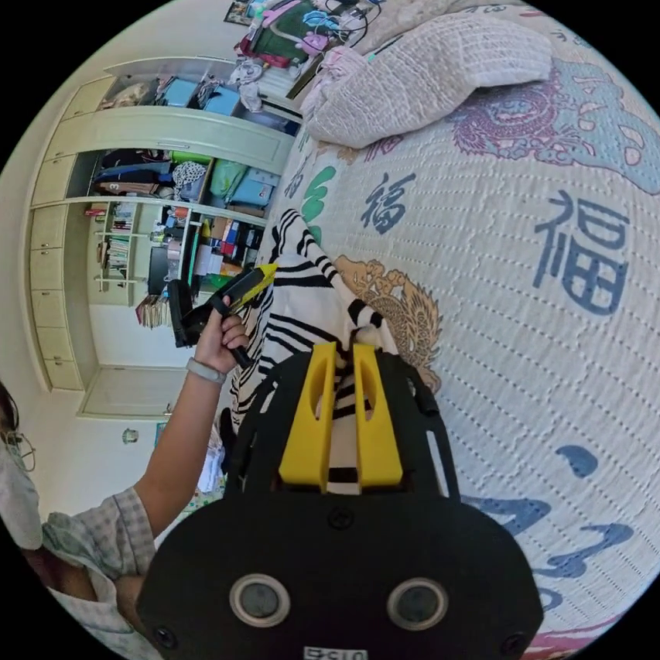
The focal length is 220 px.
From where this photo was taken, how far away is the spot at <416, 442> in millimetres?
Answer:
63 mm
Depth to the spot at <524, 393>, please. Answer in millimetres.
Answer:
61 mm
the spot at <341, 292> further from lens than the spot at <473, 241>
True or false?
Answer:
true
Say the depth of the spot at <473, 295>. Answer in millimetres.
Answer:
86 mm
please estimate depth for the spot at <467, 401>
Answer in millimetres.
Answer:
81 mm
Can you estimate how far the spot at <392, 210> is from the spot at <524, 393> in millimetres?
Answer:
138 mm
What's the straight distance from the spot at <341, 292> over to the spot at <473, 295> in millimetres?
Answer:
100 mm
